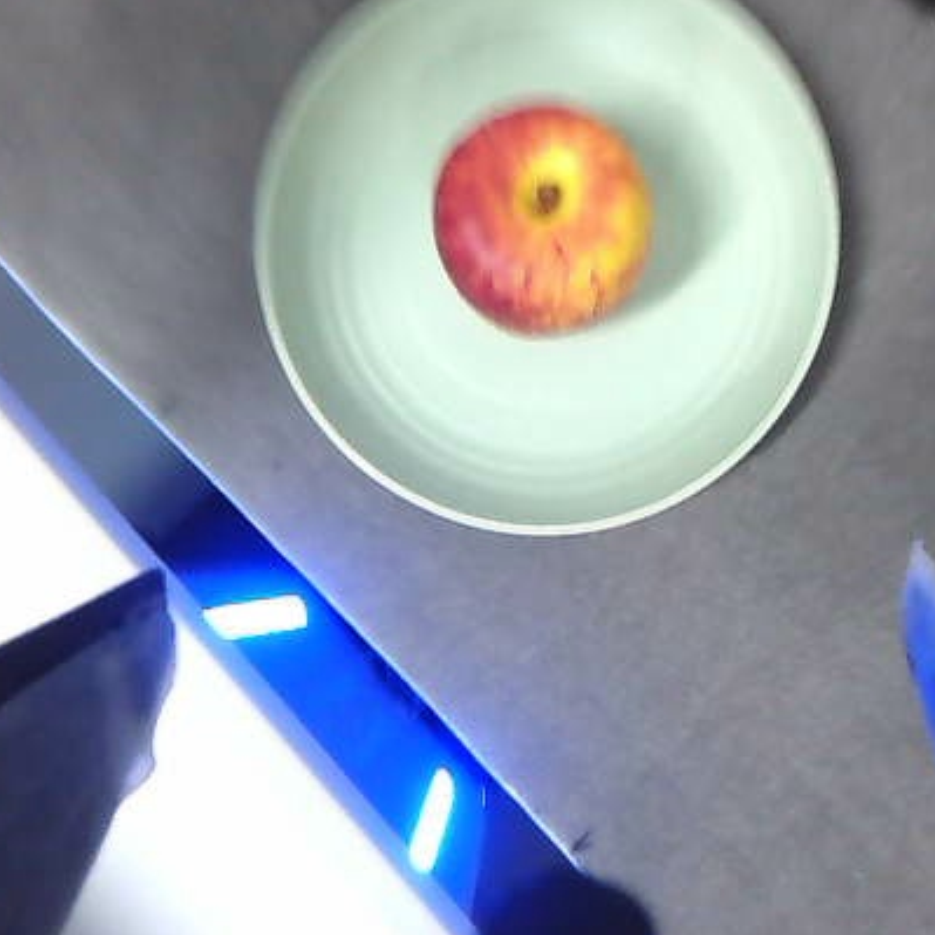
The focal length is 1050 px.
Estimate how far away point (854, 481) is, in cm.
37.6
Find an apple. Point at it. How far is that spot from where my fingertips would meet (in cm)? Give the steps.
Where the fingertips would meet: pixel (549, 601), depth ≈ 13.4 cm
Apple: pixel (540, 200), depth ≈ 32.2 cm
Forward = object depth − fingertip depth = 32.2 − 13.4 = 18.8 cm
Right of the fingertips ≈ -0.3 cm
Down from the fingertips ≈ -8.6 cm
Straight-line distance = √(forward² + right² + down²) = √(18.8² + (-0.3)² + (-8.6)²) = 20.7 cm
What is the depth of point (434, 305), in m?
0.384
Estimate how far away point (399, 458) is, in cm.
37.2
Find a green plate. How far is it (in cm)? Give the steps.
Pixel: (587, 430)
Edge pixels: (256, 233), (837, 233)
Apparent span = 837 − 256 = 581 px
Physical span ≈ 20.1 cm
Depth = focal length × physical span ÷ apparent span = 1050 × 20.1 ÷ 581 = 36.3 cm
